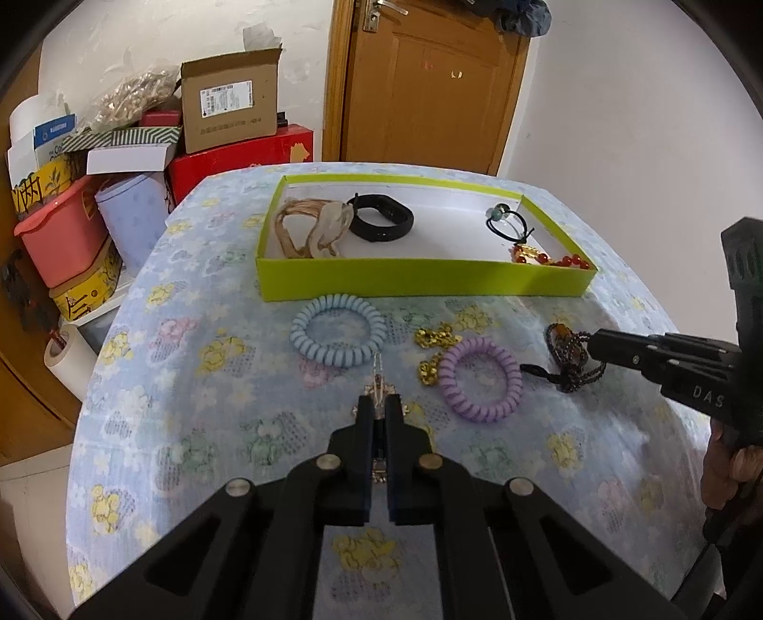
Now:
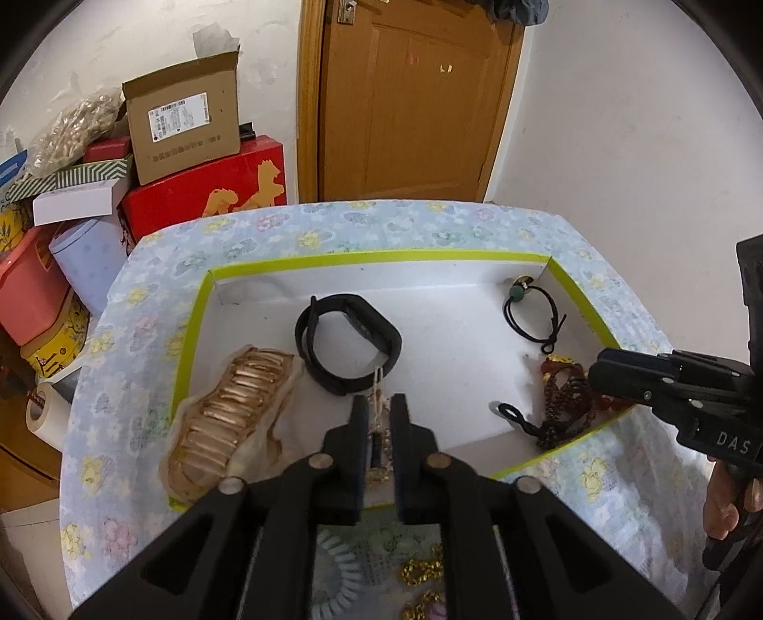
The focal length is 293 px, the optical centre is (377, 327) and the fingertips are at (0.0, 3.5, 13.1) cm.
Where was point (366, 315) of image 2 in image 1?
[390, 204]
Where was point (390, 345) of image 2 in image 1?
[406, 217]
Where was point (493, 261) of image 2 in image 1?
[479, 193]
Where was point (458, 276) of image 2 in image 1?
[453, 201]
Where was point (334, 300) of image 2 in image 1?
[368, 198]
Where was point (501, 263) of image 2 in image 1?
[485, 195]
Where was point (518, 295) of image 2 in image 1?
[497, 216]
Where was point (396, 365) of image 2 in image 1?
[410, 234]
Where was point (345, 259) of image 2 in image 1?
[373, 178]
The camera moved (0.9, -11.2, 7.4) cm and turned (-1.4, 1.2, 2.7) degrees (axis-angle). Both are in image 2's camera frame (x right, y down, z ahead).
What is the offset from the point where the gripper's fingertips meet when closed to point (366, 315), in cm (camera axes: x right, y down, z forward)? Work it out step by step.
In image 1: (390, 204)
Lens distortion: too large to triangulate
Estimated depth ≈ 17.4 cm
Right of the camera = (x - centre x) · depth / focal length = (366 - 377) · 17.4 / 293 = -0.7 cm
Down from the camera = (y - centre y) · depth / focal length = (315 - 327) · 17.4 / 293 = -0.7 cm
Offset = (right, down, depth) - fingertips = (-0.7, -0.7, 17.4) - (0.0, 3.5, 13.1) = (-0.7, -4.2, 4.3) cm
Between the fingers? no
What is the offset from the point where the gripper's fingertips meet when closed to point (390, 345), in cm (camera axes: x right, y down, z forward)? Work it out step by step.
In image 1: (406, 217)
Lens distortion: small
With the camera's turn undone = (406, 217) rotated by (1.4, -1.2, -2.7) degrees = (395, 208)
Shift in y = 208 - 345 = -137 px
Pixels from centre = 208 - 327 = -119 px
Depth = (focal length · move down - pixels from centre · move ahead) / shift = (293 · (-11.2) - (-119) · 7.4) / (-137) = (-3281.6 - (-880.6)) / (-137) = -2401 / (-137) = 17.5 cm
Right of the camera = (x - centre x) · depth / focal length = (390 - 377) · 17.5 / 293 = 0.8 cm
Down from the camera = (y - centre y) · depth / focal length = (345 - 327) · 17.5 / 293 = 1.1 cm
Offset = (right, down, depth) - fingertips = (0.8, 1.1, 17.5) - (0.0, 3.5, 13.1) = (0.8, -2.4, 4.4) cm
Between the fingers? no
